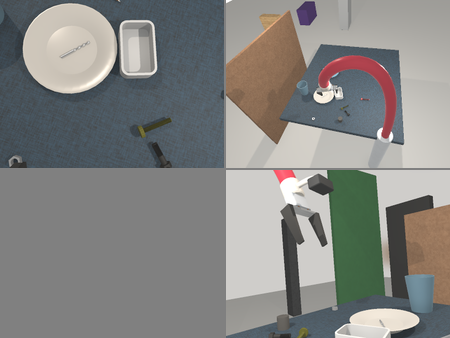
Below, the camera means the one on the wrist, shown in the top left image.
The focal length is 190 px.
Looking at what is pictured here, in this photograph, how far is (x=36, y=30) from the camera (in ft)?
1.029

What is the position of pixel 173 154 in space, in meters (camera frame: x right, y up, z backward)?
(0.099, -0.114, -0.309)

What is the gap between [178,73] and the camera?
0.328 m

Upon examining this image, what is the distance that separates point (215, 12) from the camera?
348mm

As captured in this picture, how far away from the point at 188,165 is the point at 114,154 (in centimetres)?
12.1

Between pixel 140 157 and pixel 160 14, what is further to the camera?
pixel 160 14

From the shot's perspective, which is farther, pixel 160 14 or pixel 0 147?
pixel 160 14

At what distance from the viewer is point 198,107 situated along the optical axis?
32.2 cm

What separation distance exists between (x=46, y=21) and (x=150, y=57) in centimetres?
18.5

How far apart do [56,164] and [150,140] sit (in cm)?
15.3

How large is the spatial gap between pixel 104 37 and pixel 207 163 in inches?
10.54

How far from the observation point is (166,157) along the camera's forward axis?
1.009 feet

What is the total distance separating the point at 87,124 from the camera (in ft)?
1.015

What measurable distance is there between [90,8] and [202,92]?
0.238 meters

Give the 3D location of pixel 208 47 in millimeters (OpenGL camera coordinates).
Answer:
(171, 64, -338)

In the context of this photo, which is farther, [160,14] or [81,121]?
[160,14]

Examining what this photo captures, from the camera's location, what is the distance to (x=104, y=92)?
1.044ft

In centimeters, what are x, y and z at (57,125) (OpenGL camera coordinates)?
(-8.8, -6.8, -30.7)

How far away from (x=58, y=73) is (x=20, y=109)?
0.277 feet

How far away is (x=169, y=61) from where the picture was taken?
0.331 m

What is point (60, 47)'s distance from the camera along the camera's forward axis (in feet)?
1.056
